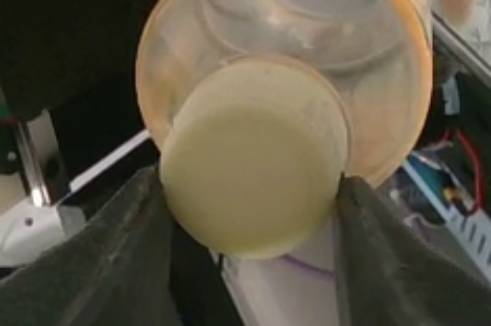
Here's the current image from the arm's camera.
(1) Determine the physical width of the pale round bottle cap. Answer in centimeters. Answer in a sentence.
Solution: The breadth of the pale round bottle cap is about 3cm.
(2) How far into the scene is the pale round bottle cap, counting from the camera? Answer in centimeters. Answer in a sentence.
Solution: The image puts the pale round bottle cap at a depth of 14cm.
